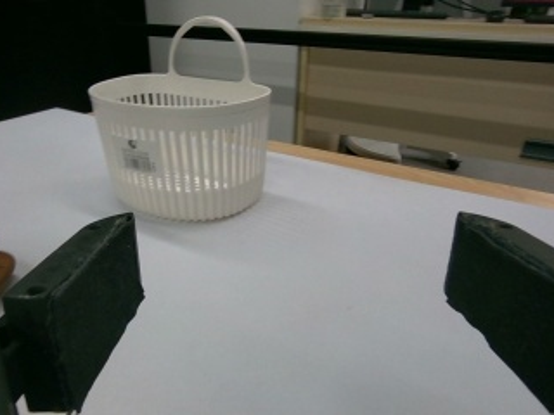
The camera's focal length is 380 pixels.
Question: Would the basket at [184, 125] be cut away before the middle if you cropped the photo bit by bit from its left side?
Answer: Yes.

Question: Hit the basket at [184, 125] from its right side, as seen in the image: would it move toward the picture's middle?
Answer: No.

